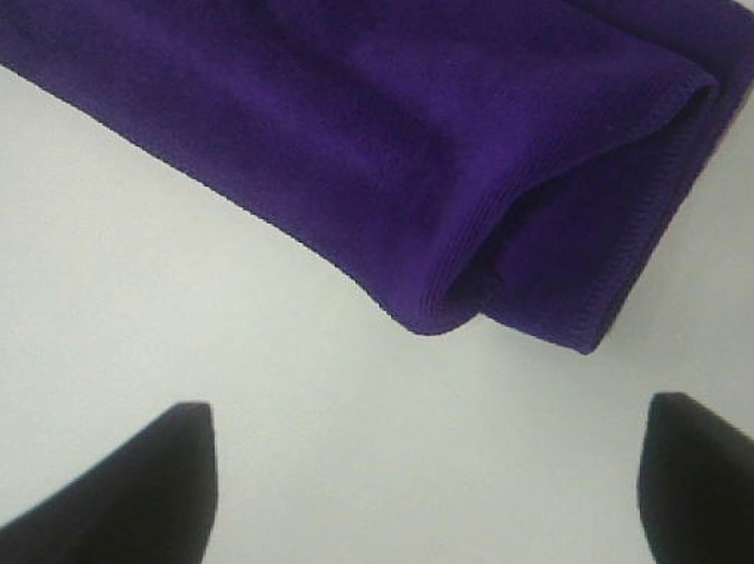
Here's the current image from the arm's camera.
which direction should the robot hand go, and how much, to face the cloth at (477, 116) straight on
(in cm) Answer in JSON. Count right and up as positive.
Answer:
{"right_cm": 1.8, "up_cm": 3.5}
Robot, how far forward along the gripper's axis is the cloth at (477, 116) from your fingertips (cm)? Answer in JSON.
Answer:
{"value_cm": 11.4}
